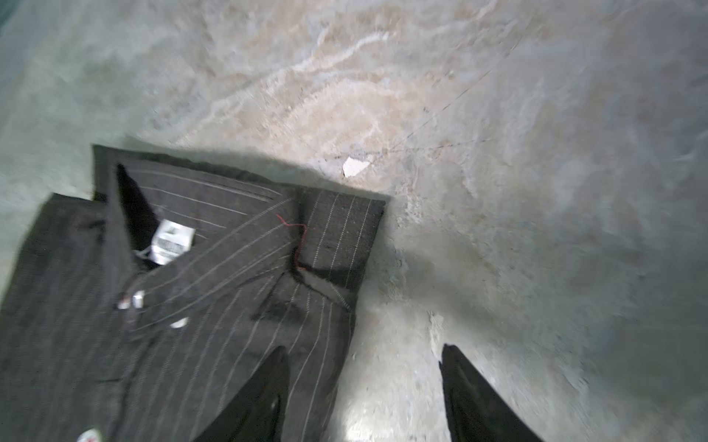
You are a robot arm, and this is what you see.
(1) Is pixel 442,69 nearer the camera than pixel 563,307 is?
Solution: No
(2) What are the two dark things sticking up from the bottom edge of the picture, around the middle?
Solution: They are the two fingers of the gripper.
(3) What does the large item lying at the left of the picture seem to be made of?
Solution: It seems to be made of woven cloth with thin stripes.
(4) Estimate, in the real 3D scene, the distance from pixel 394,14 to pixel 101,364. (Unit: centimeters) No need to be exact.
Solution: 32 cm
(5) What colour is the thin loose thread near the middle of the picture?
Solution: Red
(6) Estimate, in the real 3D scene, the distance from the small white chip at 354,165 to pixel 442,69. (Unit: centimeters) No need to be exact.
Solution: 10 cm
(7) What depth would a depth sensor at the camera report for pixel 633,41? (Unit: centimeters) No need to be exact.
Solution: 17 cm
